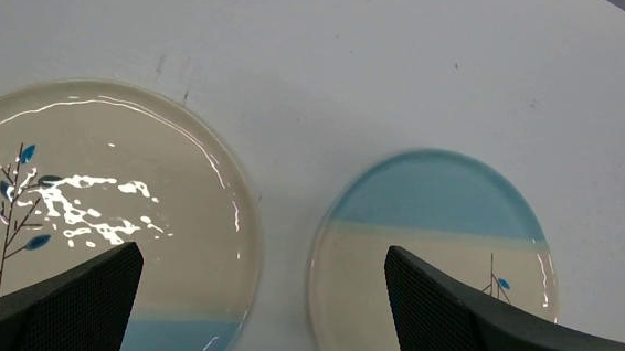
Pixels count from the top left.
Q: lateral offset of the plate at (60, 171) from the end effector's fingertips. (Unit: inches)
left 5.0

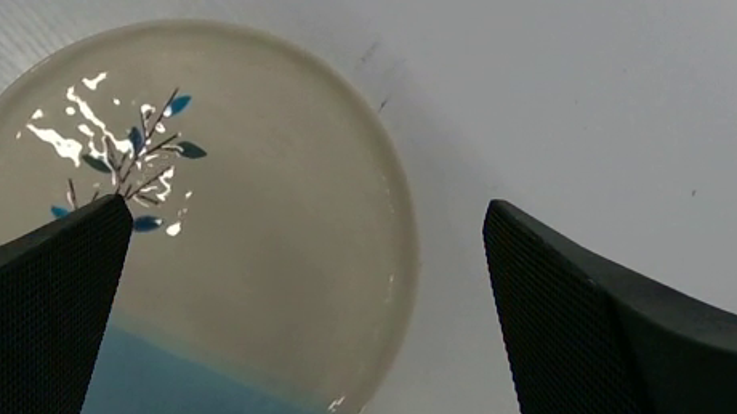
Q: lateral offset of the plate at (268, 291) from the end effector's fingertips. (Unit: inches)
left 0.9

